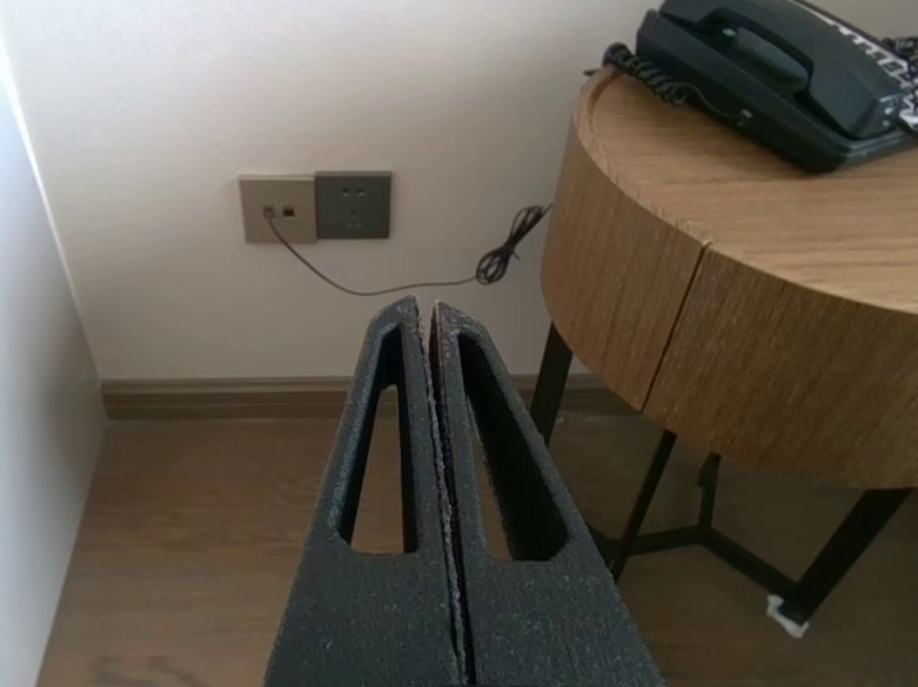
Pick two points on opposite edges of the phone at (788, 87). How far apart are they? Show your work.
Actual size ≈ 9.7 cm
Edges: (768, 145), (816, 9)
Size in pixels = √((816 − 768)² + (145 − 9)²) = 144 px
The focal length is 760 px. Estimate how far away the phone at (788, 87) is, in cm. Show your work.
Distance = focal length × actual size / size in pixels = 760 × 9.7 / 144 = 51.2 cm
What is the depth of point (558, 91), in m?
0.85
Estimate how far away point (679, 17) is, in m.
0.58
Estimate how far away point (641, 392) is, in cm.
55.8
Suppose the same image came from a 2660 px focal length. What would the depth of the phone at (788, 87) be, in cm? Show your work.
Distance = focal length × actual size / size in pixels = 2660 × 9.7 / 144 = 179.2 cm
